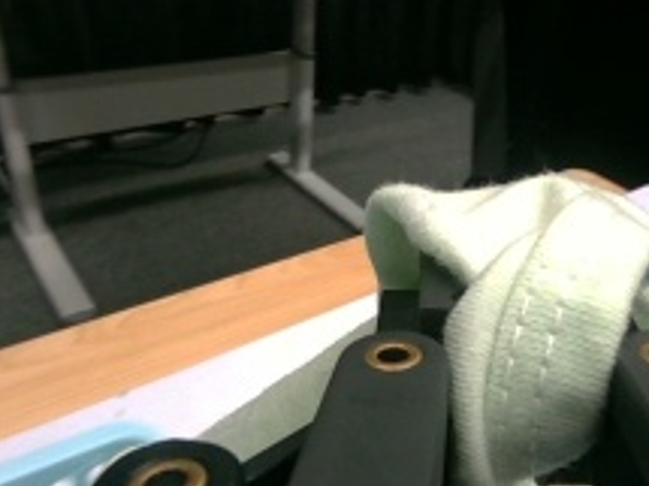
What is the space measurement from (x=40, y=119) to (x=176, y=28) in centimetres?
63.7

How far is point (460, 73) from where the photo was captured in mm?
3081

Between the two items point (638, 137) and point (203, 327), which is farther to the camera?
point (638, 137)

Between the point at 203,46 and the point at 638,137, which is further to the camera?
the point at 203,46

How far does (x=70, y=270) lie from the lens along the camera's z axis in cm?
168.2

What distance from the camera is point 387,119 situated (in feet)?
8.973

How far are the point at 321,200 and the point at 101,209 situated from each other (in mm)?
616

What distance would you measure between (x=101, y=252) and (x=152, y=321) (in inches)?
53.57

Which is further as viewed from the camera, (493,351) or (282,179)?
(282,179)

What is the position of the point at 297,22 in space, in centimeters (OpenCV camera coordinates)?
(-6.6, -61.6, 191.3)

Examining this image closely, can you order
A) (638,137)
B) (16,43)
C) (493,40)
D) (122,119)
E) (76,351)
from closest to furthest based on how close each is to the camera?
(76,351) → (638,137) → (493,40) → (122,119) → (16,43)

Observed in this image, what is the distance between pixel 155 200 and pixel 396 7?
1.357 m

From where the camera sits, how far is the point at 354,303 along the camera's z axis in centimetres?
50.8

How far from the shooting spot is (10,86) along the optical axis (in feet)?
5.324

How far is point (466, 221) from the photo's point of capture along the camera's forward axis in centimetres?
9.6

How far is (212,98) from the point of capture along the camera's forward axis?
75.90 inches

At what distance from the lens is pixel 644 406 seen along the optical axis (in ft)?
0.209

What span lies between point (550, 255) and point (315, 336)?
40.1 centimetres

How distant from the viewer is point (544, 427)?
0.074 m

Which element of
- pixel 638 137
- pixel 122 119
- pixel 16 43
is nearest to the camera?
pixel 638 137

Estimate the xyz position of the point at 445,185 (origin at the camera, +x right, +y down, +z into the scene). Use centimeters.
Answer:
(41.6, -19.6, 222.4)

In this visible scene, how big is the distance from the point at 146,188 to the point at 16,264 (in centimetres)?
46.8

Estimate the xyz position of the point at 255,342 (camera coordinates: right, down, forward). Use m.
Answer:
(-0.046, 0.069, 0.467)
